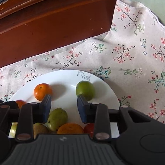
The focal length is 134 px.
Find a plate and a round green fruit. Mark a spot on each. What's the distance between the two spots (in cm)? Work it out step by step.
Plate: at (64, 78), depth ~ 25.0 cm
Round green fruit: at (85, 90), depth ~ 19.0 cm
Gap in the image plane ~ 3.2 cm
Depth gap = 25.0 - 19.0 = 6.0 cm
Total distance = sqrt(gap in the image plane**2 + depth gap**2) = sqrt(3.2**2 + 6.0**2) = 6.8 cm
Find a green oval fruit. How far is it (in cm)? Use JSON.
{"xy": [57, 118], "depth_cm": 17.6}
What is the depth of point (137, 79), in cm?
20.0
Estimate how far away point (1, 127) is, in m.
0.062
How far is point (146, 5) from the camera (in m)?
0.191
